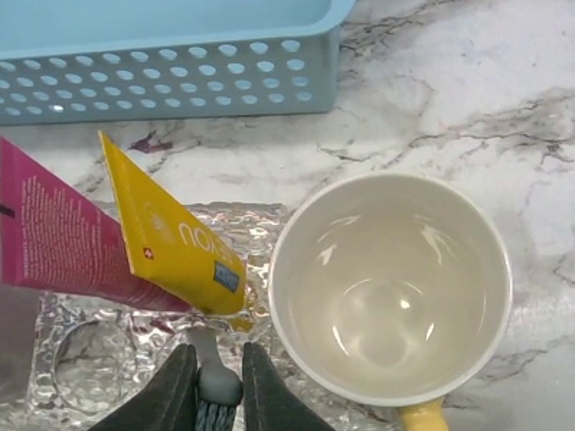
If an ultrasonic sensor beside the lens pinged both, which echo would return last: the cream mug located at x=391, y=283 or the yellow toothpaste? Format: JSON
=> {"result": "the cream mug"}
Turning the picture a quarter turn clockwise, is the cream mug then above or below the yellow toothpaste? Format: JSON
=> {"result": "below"}
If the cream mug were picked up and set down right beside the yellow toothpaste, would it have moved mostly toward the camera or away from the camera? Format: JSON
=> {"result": "toward the camera"}
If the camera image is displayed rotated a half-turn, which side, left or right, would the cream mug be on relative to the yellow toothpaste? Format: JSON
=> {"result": "left"}
